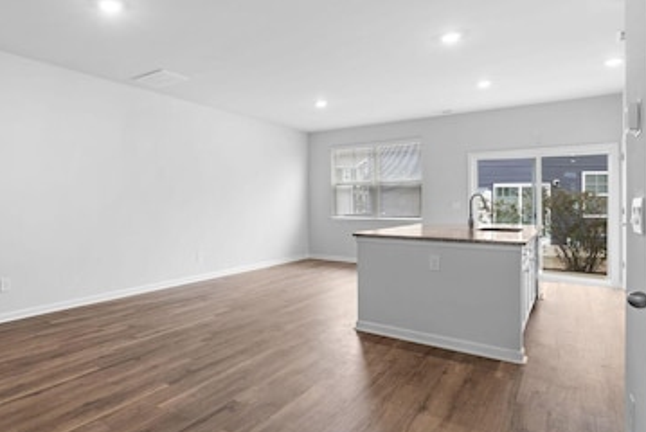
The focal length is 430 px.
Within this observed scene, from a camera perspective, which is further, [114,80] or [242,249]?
[242,249]

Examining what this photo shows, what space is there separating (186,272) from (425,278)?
3.45 metres

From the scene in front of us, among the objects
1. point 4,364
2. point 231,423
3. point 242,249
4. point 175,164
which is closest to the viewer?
point 231,423

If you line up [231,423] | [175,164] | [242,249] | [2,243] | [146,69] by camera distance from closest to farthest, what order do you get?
[231,423] < [2,243] < [146,69] < [175,164] < [242,249]

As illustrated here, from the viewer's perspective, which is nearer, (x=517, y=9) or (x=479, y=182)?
(x=517, y=9)

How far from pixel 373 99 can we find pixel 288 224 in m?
2.92

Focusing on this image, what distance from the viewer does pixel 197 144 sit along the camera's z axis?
592 cm

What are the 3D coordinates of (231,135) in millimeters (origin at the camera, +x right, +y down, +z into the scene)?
(-1506, -1264, 6575)

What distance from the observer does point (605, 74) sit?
5526 mm

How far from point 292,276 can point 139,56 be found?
12.4 ft

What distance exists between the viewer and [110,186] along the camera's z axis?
462cm

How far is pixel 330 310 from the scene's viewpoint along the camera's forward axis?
4.50 m

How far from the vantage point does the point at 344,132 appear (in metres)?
8.34

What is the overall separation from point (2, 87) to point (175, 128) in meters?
2.25

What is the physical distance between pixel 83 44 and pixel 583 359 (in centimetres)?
472

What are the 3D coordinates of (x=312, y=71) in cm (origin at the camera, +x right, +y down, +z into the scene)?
(-18, -160, 478)

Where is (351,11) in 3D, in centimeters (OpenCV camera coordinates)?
(17, -157, 337)

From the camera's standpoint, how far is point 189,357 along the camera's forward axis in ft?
9.88

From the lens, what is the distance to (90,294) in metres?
4.40

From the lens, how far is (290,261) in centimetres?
801

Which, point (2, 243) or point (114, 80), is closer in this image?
point (2, 243)

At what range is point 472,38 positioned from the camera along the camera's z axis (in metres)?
4.15

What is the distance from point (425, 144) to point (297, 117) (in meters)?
2.18
